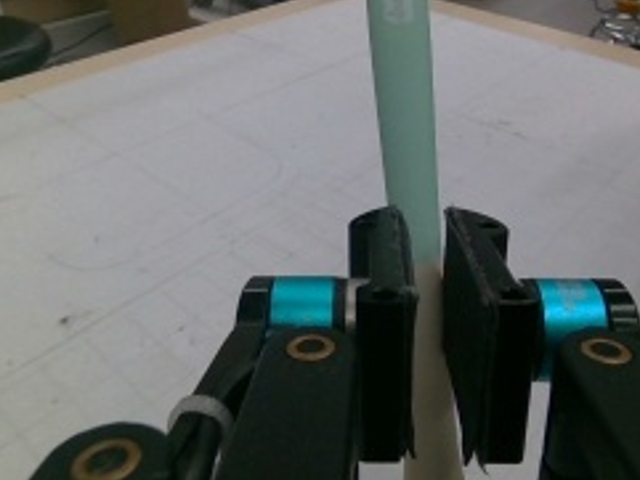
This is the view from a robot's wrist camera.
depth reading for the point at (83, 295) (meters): 0.278
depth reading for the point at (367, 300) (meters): 0.079
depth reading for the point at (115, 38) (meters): 2.393
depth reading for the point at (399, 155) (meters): 0.106
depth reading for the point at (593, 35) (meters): 2.149
